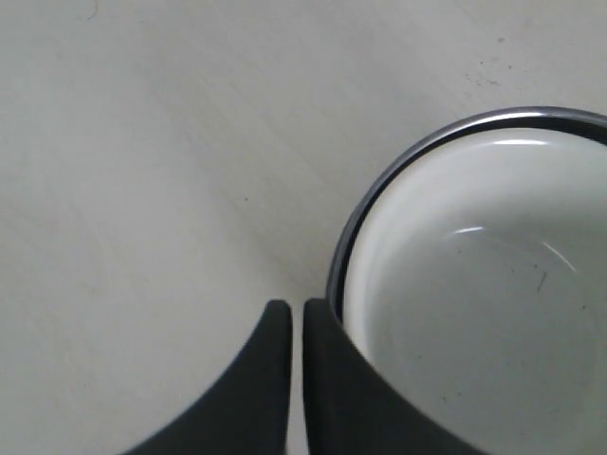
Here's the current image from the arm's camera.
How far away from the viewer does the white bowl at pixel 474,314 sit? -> 20.5 centimetres.
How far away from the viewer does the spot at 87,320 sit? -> 21.1 centimetres.
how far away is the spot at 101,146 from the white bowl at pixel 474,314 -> 19.6 centimetres.
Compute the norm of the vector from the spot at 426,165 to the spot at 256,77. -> 13.9 centimetres.
